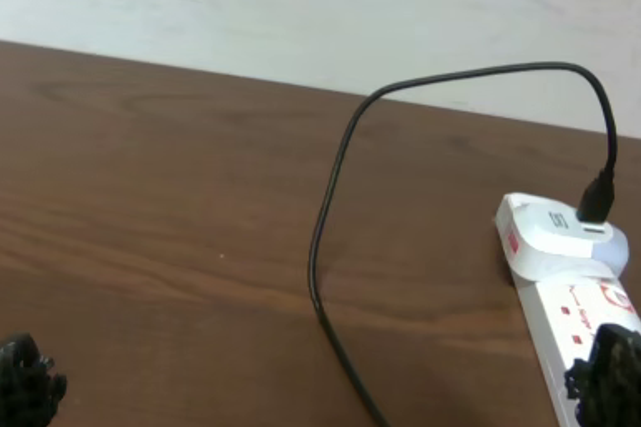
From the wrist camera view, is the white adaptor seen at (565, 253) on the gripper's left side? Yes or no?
No

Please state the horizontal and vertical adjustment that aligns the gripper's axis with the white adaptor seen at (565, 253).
6.4 inches to the right; 4.2 inches down

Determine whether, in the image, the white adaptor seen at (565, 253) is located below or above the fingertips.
Above

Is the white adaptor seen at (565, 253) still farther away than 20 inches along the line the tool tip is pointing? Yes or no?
No

